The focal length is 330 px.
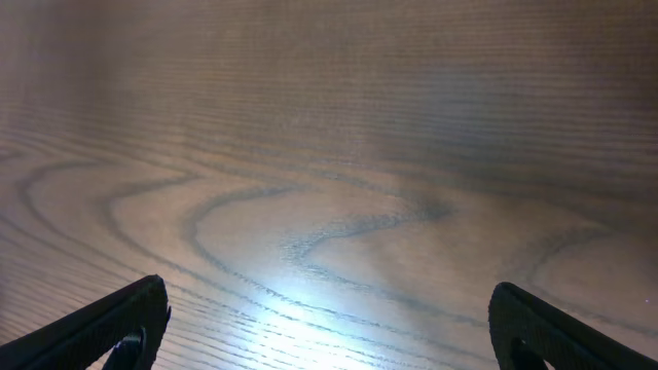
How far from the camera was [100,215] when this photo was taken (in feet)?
0.960

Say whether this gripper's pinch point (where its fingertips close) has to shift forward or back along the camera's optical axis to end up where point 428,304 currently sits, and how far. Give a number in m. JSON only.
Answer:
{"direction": "forward", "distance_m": 0.108}

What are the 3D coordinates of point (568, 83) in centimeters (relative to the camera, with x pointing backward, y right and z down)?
(-19.8, 14.5, -6.0)

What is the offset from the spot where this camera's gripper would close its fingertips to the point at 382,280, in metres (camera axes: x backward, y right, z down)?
(-0.118, 0.037, 0.027)

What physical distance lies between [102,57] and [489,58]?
345 millimetres

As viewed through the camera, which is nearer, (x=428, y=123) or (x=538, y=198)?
(x=538, y=198)

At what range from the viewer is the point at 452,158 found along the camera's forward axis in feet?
0.694

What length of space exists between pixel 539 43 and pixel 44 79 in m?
0.447

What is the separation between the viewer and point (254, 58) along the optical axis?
10.59 inches

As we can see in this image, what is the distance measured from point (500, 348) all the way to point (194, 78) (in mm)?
285

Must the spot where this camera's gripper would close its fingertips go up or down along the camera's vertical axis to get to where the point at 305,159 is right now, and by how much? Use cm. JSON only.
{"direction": "up", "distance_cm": 5.2}

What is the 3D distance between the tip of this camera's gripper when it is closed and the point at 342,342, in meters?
0.138

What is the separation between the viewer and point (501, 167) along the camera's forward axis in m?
0.202

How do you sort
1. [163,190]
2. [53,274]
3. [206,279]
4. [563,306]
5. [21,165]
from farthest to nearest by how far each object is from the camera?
[21,165]
[53,274]
[163,190]
[206,279]
[563,306]

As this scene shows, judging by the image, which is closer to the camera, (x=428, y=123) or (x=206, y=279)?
(x=428, y=123)

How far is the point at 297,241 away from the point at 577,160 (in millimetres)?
179

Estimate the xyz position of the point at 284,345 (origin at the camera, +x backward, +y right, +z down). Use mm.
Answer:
(-226, -28, 110)

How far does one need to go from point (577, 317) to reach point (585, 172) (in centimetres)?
8.1

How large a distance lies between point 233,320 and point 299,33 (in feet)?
0.727

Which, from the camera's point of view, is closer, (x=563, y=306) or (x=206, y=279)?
(x=563, y=306)

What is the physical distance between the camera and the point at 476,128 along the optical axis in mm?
210

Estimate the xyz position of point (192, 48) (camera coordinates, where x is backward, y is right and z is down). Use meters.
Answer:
(-0.290, -0.116, -0.118)

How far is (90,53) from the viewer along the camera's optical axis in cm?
32.8

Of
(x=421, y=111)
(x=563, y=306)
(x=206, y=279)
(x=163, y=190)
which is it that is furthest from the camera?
(x=163, y=190)

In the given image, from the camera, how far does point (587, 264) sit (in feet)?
0.597

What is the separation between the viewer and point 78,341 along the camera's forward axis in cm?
6.3

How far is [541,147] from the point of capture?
0.648ft
